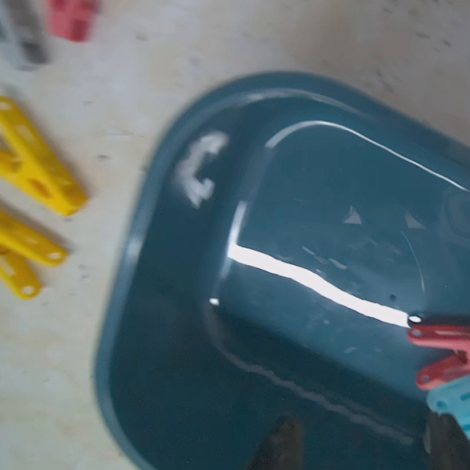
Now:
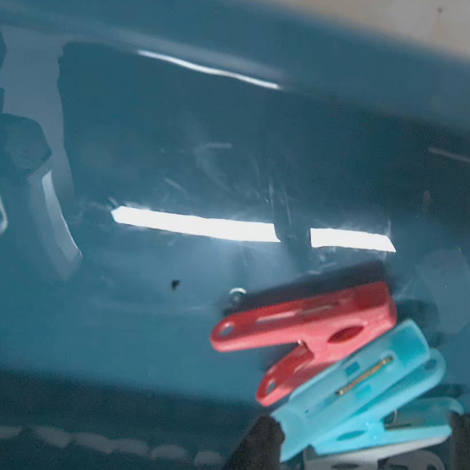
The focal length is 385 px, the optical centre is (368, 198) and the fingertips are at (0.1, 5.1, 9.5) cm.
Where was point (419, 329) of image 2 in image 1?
out of view
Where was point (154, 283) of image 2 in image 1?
[381, 294]
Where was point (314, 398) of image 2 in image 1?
[459, 392]
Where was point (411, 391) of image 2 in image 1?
out of view
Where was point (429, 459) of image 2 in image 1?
out of view
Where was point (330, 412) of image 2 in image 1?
[463, 405]
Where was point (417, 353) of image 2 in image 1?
out of view
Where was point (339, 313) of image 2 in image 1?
out of view
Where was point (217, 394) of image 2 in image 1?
[382, 378]
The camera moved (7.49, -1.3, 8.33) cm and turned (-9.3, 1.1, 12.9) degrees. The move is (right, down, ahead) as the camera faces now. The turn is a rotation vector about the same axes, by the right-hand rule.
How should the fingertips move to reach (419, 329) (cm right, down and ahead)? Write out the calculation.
In image 1: out of view, so can't triangulate
Estimated depth ≈ 12.3 cm
Right of the camera ≈ 1.6 cm
Down from the camera ≈ 3.9 cm
Offset = (right, down, depth) − fingertips = (1.6, 3.9, 12.3) − (0.1, 5.1, 9.5) = (1.5, -1.2, 2.8) cm
If I closed now, would that point be between the fingertips? no
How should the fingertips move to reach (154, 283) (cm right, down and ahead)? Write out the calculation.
In image 1: (381, 294)
Lens distortion: small
Without the rotation = (381, 294) rotated by (9.3, -1.1, -12.9) degrees = (387, 226)
Shift in x = 387 − 154 = 233 px
Pixels from centre = 387 − 368 = 19 px
Depth = (focal length × move right − pixels from centre × move ahead) / shift = (385 × 7.49 − 19 × 8.33) / 233 = (2883.65 − 158.27) / 233 = 2725.38 / 233 = 11.7 cm
Right of the camera ≈ -6.5 cm
Down from the camera ≈ 2.4 cm
Offset = (right, down, depth) − fingertips = (-6.5, 2.4, 11.7) − (0.1, 5.1, 9.5) = (-6.6, -2.7, 2.2) cm
If I closed now, would that point be between the fingertips? no
